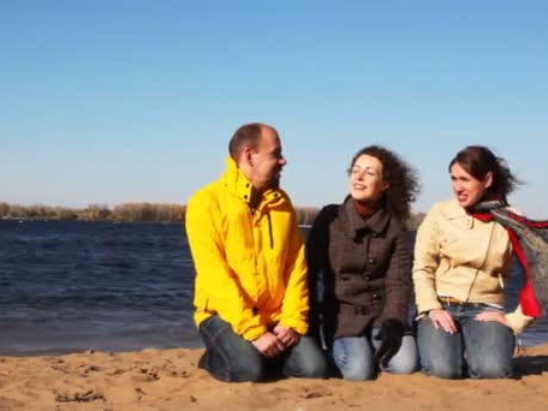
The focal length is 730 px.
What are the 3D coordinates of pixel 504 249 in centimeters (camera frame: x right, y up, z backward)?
(153, -29, -493)

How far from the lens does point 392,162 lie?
4905 millimetres

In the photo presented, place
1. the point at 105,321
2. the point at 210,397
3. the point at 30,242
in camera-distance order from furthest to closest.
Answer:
1. the point at 30,242
2. the point at 105,321
3. the point at 210,397

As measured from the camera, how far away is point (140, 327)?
908 centimetres

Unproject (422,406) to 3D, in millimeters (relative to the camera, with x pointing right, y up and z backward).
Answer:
(829, -1127, -4109)

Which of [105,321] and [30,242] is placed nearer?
[105,321]

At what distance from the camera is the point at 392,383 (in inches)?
184

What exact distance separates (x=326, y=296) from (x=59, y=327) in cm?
488

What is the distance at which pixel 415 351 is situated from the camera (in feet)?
16.3

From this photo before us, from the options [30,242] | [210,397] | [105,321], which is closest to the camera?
[210,397]

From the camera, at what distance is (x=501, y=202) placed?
16.4 ft

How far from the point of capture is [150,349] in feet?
23.1

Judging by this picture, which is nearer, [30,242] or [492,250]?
[492,250]

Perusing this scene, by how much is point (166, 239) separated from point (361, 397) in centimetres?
3588

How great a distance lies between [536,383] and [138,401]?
8.50 ft

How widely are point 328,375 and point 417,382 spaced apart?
567 mm

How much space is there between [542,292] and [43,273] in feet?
44.0

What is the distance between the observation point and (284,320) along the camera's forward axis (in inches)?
184

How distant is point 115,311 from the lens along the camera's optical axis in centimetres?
1053

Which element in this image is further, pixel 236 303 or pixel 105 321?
pixel 105 321

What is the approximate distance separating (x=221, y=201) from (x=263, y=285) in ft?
1.96

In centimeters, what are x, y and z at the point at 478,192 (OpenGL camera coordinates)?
(137, 8, -495)

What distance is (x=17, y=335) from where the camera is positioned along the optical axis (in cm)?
812
